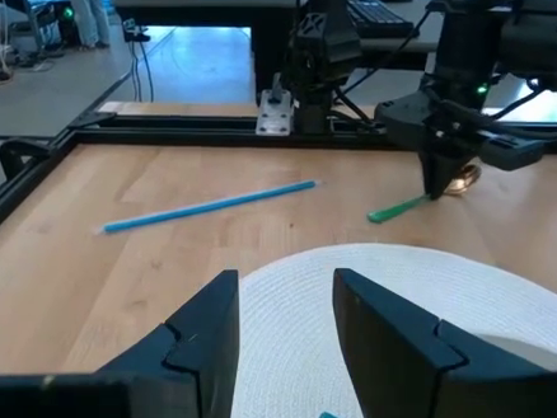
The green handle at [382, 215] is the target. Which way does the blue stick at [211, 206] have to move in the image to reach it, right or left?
Right
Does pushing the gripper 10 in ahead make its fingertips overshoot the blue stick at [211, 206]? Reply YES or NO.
NO
